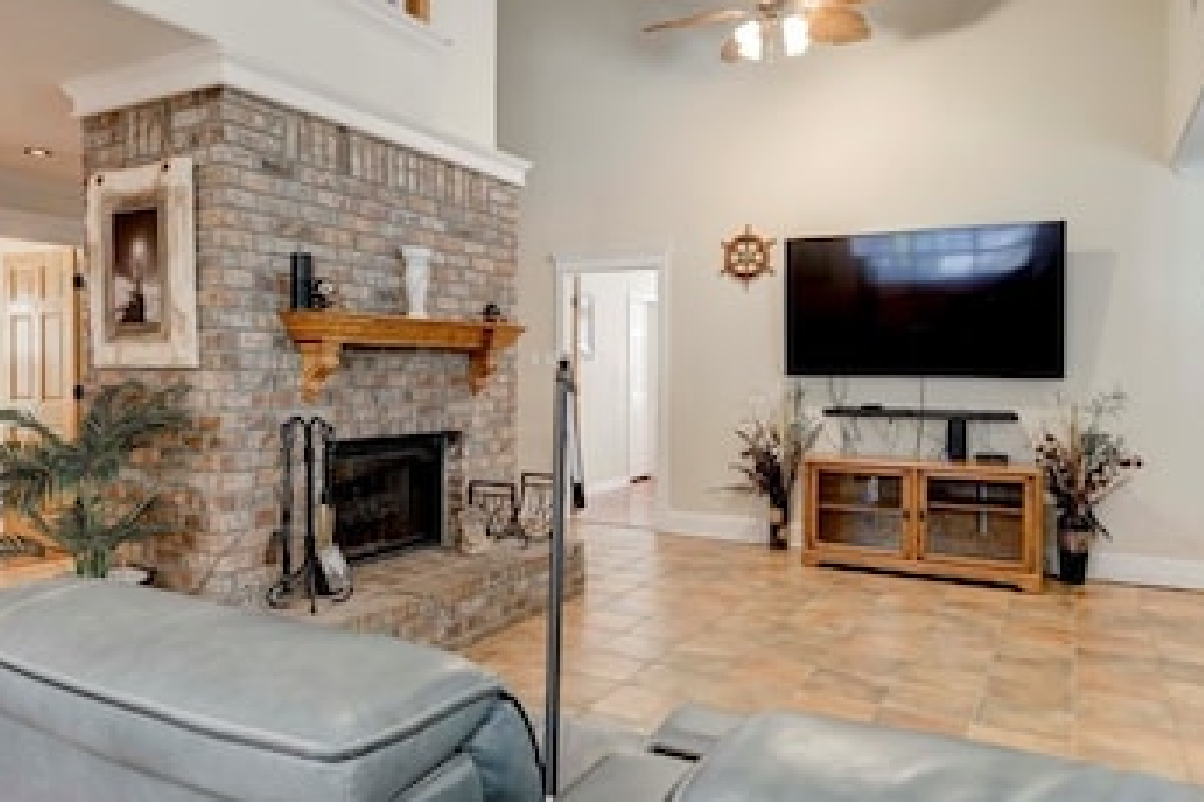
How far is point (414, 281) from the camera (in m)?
4.160
